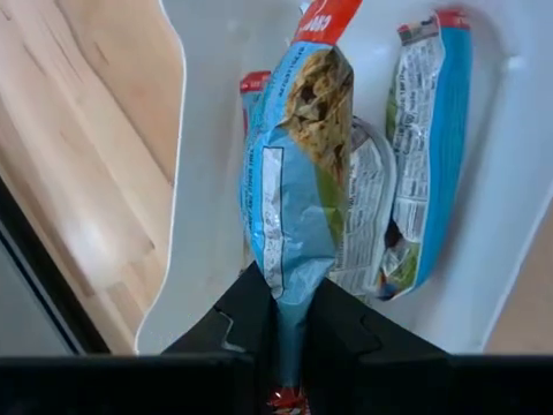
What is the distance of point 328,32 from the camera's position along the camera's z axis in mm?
77

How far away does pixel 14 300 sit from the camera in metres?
0.306

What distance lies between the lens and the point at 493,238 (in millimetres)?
195

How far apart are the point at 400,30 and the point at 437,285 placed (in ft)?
0.432

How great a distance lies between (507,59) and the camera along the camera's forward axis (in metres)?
0.173

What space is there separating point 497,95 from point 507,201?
0.051 metres

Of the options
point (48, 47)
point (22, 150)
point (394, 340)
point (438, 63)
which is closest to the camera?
point (394, 340)

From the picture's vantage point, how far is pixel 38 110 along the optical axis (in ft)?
0.848

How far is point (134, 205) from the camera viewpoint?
257 millimetres

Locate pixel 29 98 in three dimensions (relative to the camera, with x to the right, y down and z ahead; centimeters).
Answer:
(-18.1, -8.0, 25.8)

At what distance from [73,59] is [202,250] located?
0.521 ft

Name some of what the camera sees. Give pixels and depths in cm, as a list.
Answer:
- blue granola bar [295, 173]: 7.5 cm

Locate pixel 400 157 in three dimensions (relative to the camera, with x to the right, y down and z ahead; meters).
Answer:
(0.055, -0.023, 0.174)

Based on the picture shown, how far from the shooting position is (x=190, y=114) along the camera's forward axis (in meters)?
0.169

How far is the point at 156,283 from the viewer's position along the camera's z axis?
27.0 centimetres

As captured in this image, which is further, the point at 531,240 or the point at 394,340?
the point at 531,240

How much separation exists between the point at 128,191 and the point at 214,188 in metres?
0.089

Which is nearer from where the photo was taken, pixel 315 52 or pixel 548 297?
pixel 315 52
